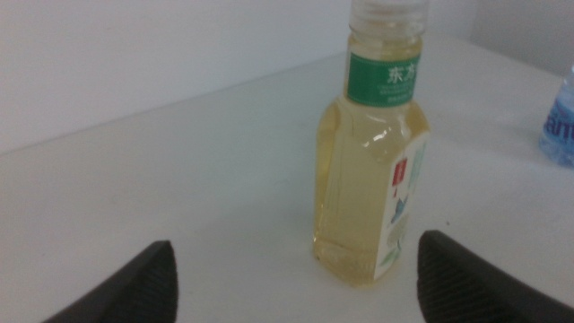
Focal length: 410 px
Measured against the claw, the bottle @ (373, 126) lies right.
